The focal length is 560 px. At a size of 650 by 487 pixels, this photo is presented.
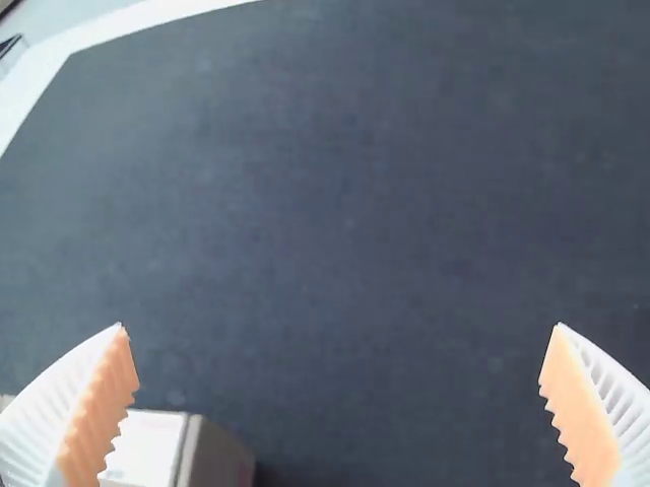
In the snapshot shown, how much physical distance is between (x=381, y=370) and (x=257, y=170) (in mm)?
242

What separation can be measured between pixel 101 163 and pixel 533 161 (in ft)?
1.57

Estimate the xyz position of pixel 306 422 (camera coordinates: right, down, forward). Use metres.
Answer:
(-0.018, 0.111, 0.359)

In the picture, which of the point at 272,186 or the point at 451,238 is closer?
the point at 451,238

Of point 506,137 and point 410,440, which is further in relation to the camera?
point 506,137

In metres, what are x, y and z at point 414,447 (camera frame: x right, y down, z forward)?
(0.051, 0.121, 0.329)

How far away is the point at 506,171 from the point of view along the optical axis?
44.4 cm

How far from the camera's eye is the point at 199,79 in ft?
2.16

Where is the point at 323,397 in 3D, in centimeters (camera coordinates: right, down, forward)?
(-0.6, 9.5, 36.7)

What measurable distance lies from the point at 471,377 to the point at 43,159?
62.2cm

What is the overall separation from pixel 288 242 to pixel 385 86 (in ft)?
0.68

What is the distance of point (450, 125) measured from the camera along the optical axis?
0.49m

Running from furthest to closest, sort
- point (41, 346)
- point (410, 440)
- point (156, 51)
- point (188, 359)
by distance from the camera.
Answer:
point (156, 51) > point (41, 346) > point (188, 359) > point (410, 440)

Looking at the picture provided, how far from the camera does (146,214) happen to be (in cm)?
52.7

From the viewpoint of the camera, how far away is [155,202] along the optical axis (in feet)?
1.75

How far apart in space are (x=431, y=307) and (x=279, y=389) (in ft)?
0.39

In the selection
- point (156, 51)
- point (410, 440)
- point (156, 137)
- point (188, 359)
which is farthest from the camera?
point (156, 51)

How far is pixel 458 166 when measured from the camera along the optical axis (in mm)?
461

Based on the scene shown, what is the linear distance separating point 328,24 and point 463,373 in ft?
1.62

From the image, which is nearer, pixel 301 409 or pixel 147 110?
pixel 301 409

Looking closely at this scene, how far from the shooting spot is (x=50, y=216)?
1.901ft

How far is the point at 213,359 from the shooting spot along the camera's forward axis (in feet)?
1.34

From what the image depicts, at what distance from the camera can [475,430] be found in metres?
0.33
